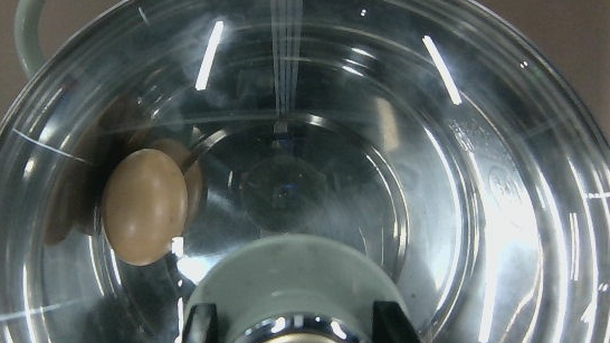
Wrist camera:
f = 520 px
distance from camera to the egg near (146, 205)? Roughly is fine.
The egg near (146, 205) appears at a camera distance of 0.25m.
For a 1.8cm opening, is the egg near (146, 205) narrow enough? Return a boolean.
False
